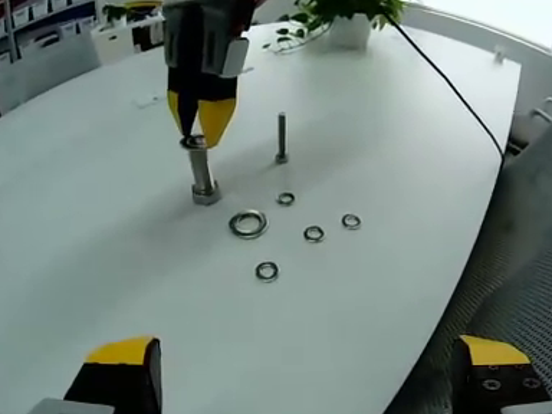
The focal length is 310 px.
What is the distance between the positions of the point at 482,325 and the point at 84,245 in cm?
36.9

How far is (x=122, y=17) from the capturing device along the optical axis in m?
2.189

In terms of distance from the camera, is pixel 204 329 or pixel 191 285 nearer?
pixel 204 329

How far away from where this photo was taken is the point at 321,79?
0.621 metres

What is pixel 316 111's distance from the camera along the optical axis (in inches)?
18.99

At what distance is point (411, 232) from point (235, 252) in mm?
168

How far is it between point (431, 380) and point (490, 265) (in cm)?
13.7

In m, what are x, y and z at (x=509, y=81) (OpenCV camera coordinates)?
(0.913, -0.508, 0.866)

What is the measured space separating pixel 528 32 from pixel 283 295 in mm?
2737

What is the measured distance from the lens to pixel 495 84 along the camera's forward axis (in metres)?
0.774

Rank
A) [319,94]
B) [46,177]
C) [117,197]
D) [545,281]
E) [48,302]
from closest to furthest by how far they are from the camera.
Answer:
[545,281], [48,302], [117,197], [46,177], [319,94]

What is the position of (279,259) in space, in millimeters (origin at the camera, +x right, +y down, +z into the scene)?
(3, 44, 253)

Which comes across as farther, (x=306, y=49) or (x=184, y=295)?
(x=306, y=49)

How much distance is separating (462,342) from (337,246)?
173mm

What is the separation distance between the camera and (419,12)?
2086 mm

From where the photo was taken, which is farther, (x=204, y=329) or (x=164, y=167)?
(x=164, y=167)

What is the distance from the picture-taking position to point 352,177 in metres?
0.342

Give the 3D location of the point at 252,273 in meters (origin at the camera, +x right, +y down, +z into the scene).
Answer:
(-0.019, 0.054, 0.242)

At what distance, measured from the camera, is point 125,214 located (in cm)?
29.5

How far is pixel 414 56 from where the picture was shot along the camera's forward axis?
3.035ft

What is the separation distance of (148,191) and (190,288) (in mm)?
146

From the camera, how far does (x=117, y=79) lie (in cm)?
70.2

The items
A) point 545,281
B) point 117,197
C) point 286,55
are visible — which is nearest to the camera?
point 545,281
